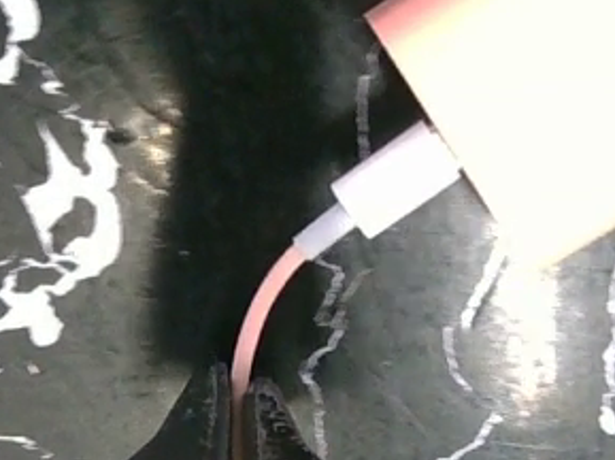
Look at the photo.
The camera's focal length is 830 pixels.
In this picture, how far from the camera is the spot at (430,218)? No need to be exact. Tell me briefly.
Roughly 14 cm from the viewpoint.

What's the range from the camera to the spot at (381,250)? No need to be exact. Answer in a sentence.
The spot at (381,250) sits about 14 cm away.

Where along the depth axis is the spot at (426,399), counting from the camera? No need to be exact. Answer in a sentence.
It's roughly 15 cm from the lens.

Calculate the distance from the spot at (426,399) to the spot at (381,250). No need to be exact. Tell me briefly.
roughly 3 cm

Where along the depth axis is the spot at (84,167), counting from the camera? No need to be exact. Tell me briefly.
14 cm from the camera.

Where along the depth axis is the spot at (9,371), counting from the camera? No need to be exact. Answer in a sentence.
I'd estimate 15 cm.

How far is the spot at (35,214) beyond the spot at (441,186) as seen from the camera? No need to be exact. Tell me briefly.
Roughly 2 cm farther from the camera.

